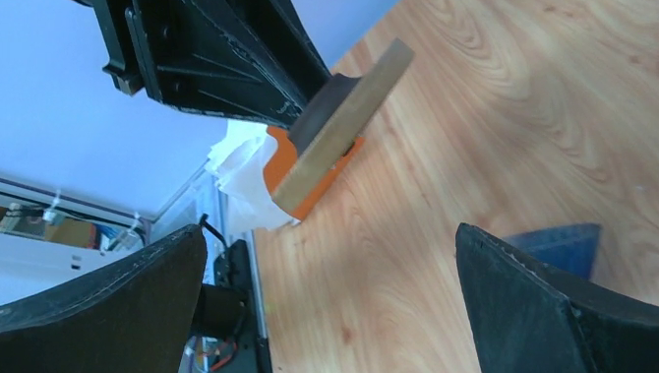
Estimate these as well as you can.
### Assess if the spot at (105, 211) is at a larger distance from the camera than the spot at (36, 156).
Yes.

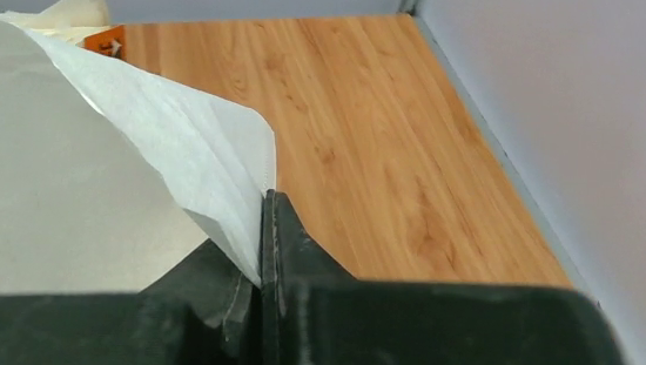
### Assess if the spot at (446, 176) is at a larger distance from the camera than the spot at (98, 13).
Yes.

